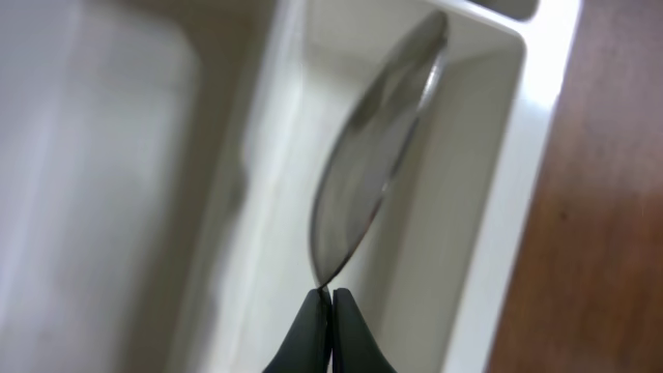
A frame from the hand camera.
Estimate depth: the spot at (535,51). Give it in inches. The camera is 5.4 in from the spot at (535,51).
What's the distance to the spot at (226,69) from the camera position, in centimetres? Roughly 16.1 cm.
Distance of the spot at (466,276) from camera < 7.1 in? yes
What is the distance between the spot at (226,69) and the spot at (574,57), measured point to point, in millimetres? Just about 199 mm.
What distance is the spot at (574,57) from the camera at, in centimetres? Roughly 19.8 cm from the viewpoint.
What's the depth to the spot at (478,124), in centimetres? Depth: 15.1 cm.
